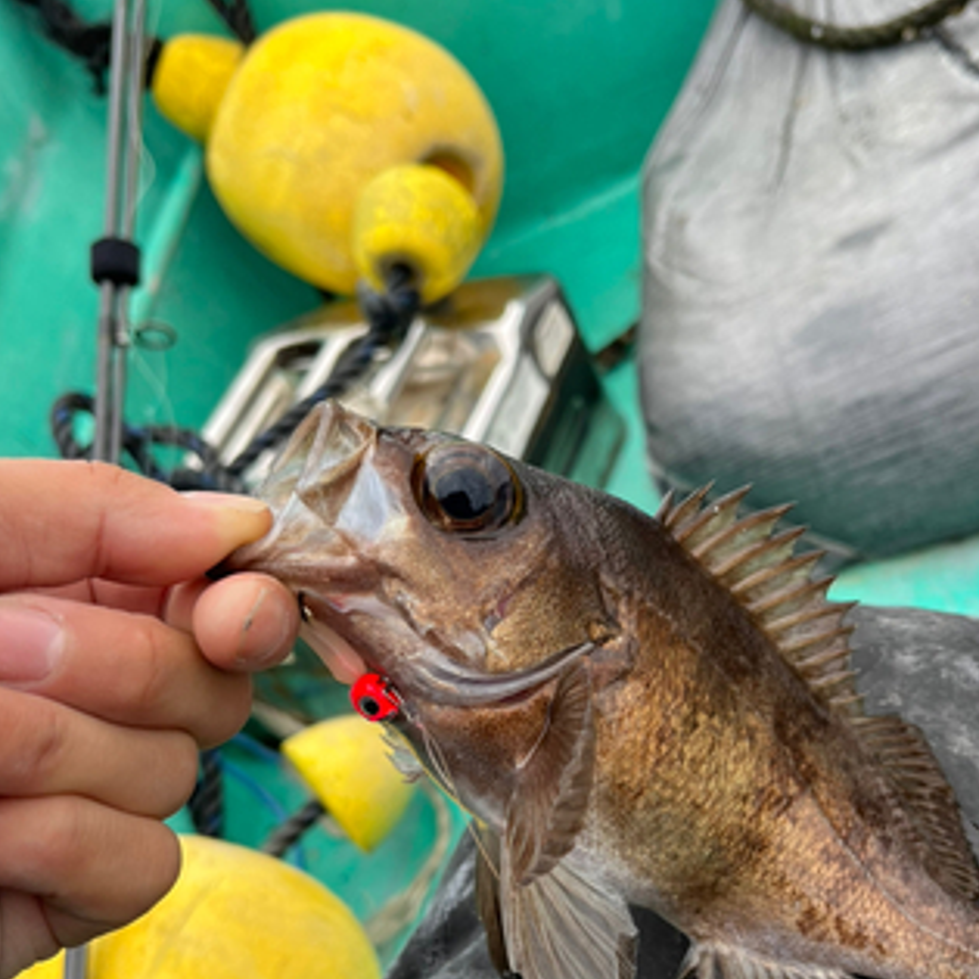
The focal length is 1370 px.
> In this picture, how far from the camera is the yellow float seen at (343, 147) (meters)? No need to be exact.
approx. 0.93 metres
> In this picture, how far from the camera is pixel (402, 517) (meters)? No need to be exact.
approx. 0.40 metres
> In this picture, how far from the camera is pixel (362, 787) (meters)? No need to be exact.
approx. 0.77 metres
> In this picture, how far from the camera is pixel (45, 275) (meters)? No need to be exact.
approx. 0.98 metres
